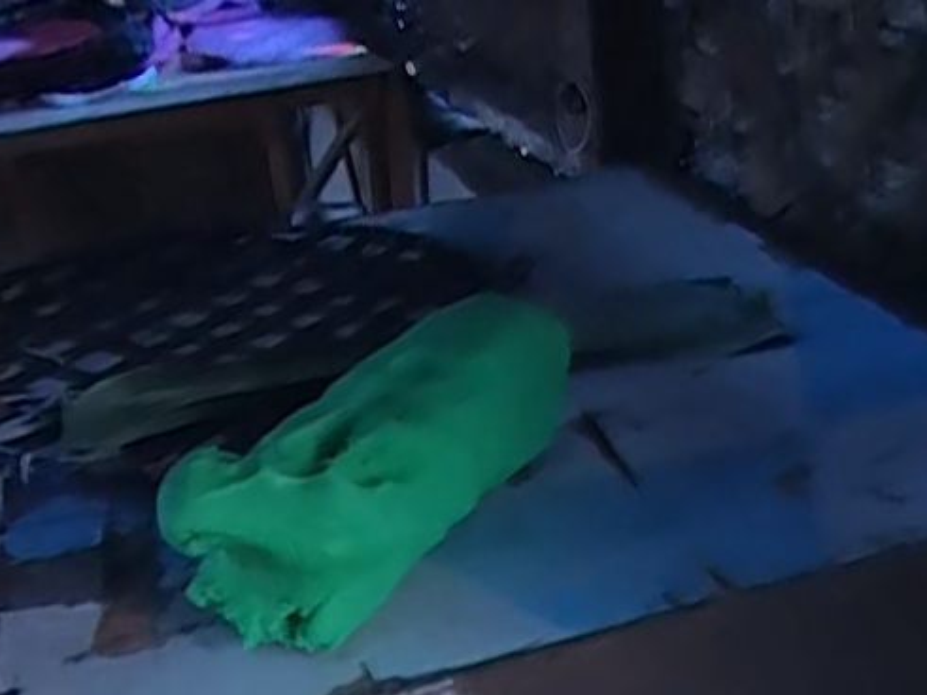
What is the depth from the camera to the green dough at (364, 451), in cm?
52.0
